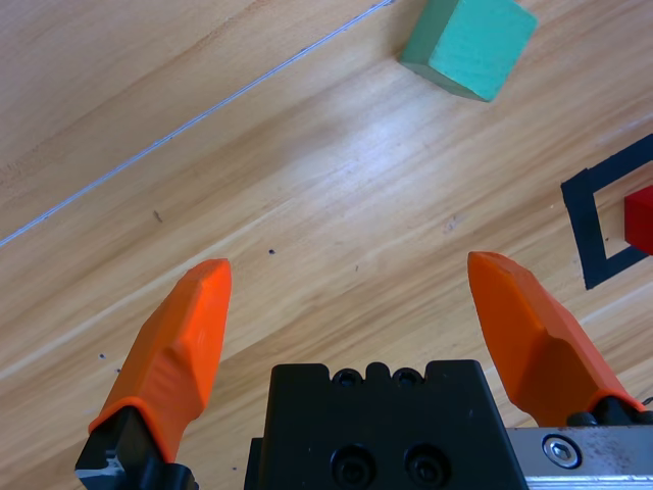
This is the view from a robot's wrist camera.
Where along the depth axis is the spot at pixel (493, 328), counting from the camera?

0.120 m.

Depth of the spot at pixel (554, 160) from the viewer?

About 0.262 m from the camera.

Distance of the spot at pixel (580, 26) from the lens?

Roughly 0.226 m.

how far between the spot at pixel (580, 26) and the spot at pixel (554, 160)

Around 0.078 m.

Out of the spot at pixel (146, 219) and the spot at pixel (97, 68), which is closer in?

That's the spot at pixel (97, 68).

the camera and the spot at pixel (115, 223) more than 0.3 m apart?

no

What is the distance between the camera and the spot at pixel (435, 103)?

The depth is 0.233 m.

